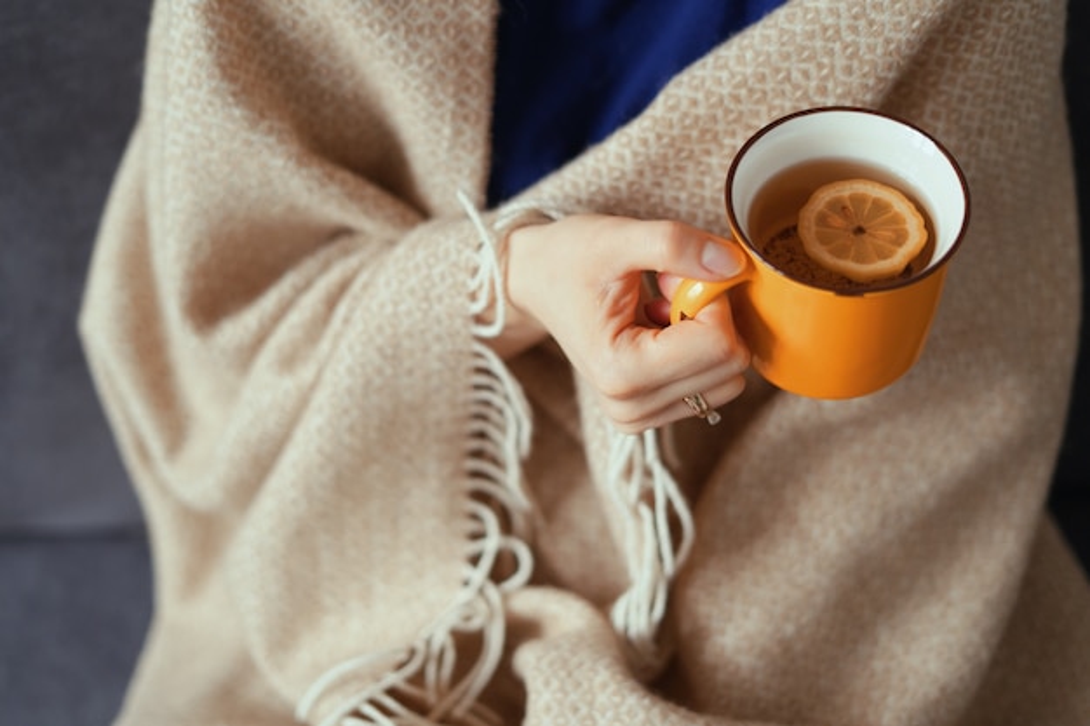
> How much jaw opening does the lemon slice located at (x=862, y=230) require? Round it. Spell it out.
Five centimetres.
> Would you mind estimating how wide the white mug rim located at (x=864, y=112) is? Round it. Spell it out.
Eight centimetres.
> What is the distance between the camera and the orange mug located at (x=827, y=315)? Round it. Spell it out.
Fifty-seven centimetres.
